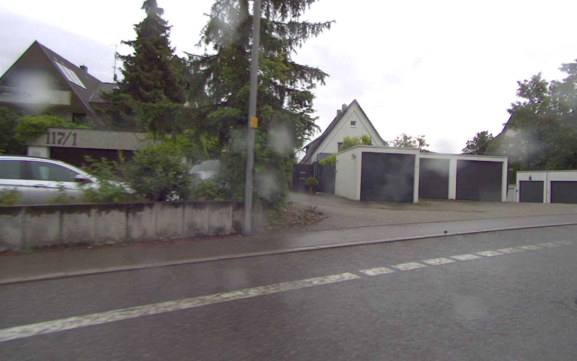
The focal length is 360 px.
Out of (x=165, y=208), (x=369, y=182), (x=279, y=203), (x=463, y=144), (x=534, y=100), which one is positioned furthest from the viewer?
(x=463, y=144)

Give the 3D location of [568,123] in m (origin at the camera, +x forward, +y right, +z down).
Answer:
(34.50, 25.80, -5.06)

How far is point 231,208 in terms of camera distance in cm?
720

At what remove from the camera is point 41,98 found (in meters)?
25.4

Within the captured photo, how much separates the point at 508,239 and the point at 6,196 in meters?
9.40

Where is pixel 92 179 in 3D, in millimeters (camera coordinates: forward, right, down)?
(6373, -3597, -20)

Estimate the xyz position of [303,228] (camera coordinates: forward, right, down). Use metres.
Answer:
(7.91, 0.33, 1.02)

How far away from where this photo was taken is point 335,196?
18078mm

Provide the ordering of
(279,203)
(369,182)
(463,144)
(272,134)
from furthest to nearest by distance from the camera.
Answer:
(463,144) → (369,182) → (279,203) → (272,134)

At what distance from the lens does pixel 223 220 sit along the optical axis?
23.1ft

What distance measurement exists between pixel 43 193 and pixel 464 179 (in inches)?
792

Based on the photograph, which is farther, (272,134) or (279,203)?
(279,203)

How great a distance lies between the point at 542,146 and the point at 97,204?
3913 centimetres

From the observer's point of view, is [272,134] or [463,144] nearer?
[272,134]

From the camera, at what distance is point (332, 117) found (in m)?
42.0

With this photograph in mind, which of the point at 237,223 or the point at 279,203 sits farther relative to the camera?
the point at 279,203

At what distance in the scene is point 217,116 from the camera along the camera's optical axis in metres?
9.26

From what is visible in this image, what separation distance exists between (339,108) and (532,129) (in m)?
20.1

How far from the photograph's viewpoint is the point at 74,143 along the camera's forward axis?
14276 mm

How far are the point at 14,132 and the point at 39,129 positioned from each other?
2271mm

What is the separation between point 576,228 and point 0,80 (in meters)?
33.4

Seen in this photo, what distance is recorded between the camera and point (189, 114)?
9324mm

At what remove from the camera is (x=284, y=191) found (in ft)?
34.0
